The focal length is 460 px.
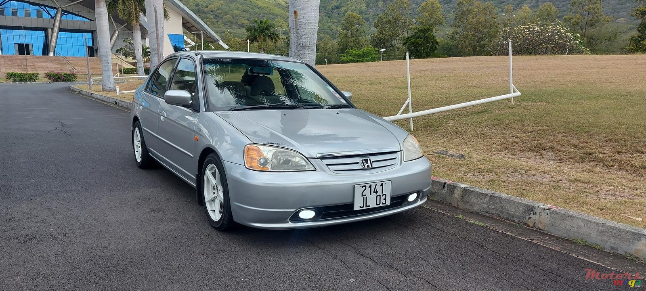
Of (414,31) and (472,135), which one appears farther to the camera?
(414,31)

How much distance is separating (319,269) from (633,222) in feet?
8.69

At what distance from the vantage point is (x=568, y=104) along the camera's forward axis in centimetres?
915

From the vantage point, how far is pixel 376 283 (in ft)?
9.64

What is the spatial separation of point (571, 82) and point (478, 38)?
229 feet

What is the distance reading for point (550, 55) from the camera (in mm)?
35125

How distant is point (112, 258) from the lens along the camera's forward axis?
3270mm

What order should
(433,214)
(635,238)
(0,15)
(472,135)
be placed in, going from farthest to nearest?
(0,15)
(472,135)
(433,214)
(635,238)

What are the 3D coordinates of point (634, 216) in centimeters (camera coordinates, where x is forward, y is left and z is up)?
(393, -267, -61)

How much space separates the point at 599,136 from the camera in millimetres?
6781

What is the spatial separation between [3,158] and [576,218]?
284 inches

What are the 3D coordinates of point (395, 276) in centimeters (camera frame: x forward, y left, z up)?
(306, -48, -87)

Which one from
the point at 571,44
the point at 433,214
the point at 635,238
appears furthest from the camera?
the point at 571,44

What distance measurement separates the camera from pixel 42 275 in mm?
2969

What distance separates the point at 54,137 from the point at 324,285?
7681mm

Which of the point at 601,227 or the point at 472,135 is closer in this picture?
the point at 601,227

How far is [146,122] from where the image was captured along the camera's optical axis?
18.4ft

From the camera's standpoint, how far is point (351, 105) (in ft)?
16.2

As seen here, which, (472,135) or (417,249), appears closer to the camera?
(417,249)

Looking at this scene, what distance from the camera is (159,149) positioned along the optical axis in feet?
17.1

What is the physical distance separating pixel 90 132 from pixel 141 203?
5.60 m

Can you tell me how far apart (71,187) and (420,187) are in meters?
3.87

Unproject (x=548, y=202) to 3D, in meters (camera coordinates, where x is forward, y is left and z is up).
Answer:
(4.26, -2.10, -0.53)
